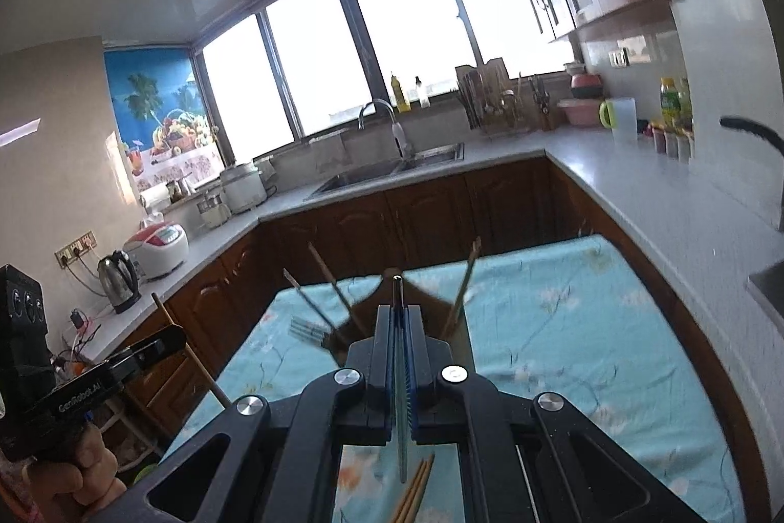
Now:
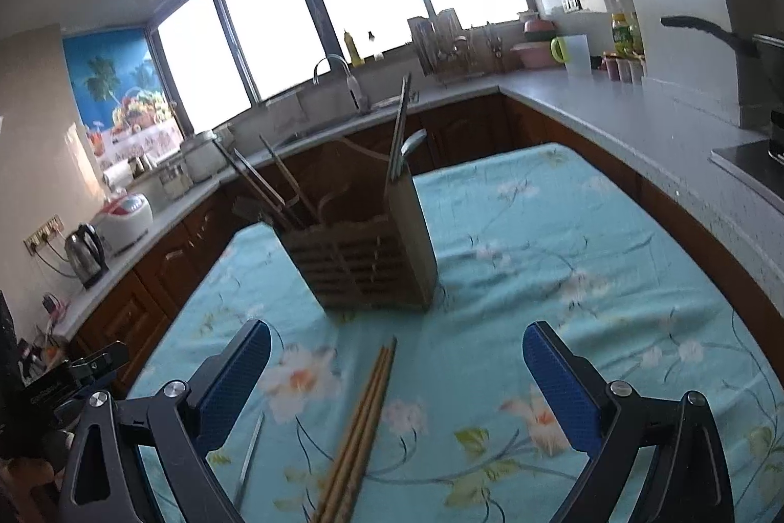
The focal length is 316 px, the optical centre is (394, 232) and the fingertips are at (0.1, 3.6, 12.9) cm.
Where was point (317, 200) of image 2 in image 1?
[372, 319]
